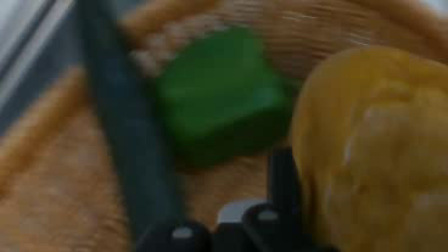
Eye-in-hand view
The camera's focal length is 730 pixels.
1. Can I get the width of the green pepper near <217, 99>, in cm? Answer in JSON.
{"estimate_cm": 7.5}
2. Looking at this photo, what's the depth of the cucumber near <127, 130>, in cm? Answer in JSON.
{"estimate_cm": 40.4}
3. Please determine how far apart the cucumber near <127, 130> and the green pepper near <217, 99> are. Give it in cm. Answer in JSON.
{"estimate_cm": 5.4}
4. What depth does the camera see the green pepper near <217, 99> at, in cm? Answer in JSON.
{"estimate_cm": 42.1}
